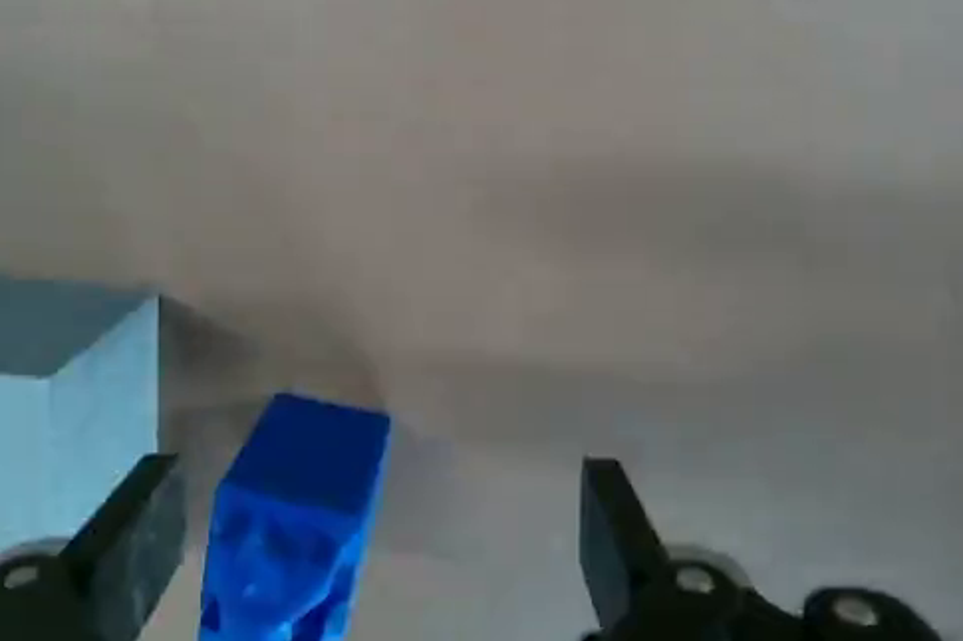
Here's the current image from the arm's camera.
Prompt: Keeping the gripper fixed, which way in the image must the blue toy seen at x=296, y=499 be moved to line up with it: left or right?
Response: right

Prompt: fingertips past the blue toy seen at x=296, y=499 after moving the gripper 10 cm forward? True or false?
Response: True.

